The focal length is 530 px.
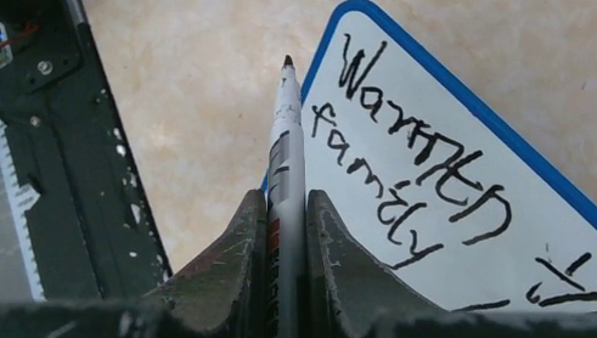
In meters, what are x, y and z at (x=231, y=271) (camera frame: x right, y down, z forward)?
(-0.011, 0.016, 0.087)

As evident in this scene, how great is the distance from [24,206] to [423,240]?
1.264 feet

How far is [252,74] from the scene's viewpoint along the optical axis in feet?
1.513

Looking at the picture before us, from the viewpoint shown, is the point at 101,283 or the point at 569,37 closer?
the point at 569,37

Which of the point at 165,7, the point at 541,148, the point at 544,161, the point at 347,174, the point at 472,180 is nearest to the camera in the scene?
the point at 544,161

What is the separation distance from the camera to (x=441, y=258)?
0.929 ft

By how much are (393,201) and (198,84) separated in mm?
249

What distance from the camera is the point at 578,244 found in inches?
8.65

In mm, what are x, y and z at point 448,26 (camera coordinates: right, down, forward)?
(122, -117, 420)

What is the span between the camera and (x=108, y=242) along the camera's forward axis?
0.471 m

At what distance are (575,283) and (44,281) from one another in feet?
1.409

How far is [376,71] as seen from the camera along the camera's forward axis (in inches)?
10.40

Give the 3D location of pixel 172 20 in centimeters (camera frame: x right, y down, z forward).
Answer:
(-12.0, -14.2, 49.4)

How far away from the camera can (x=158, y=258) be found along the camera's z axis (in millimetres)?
457

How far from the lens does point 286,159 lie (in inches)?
5.66

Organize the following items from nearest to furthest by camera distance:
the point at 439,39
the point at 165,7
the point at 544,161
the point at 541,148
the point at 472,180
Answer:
the point at 544,161
the point at 472,180
the point at 541,148
the point at 439,39
the point at 165,7

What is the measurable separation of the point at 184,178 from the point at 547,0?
334 millimetres

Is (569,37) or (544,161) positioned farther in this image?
(569,37)

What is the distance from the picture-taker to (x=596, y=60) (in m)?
0.385

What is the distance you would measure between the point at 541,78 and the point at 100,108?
38.7 centimetres

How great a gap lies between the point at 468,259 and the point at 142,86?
1.128 feet

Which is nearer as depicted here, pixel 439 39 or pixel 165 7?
pixel 439 39

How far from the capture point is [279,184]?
13.8 cm
